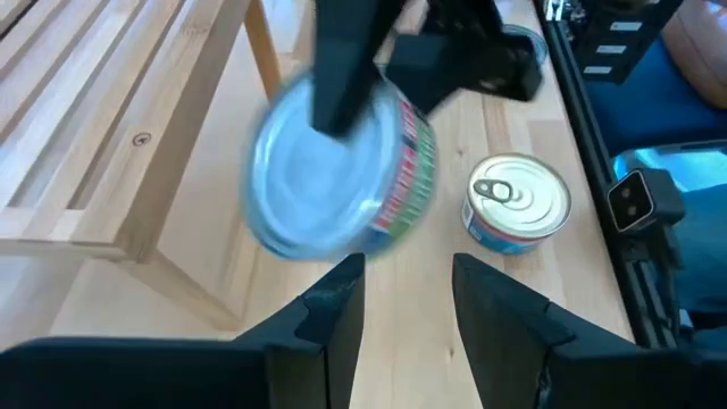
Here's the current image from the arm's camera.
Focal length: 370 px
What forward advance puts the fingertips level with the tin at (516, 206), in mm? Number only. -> 191
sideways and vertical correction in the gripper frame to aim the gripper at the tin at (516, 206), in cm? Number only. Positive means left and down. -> (-11.4, 4.8)
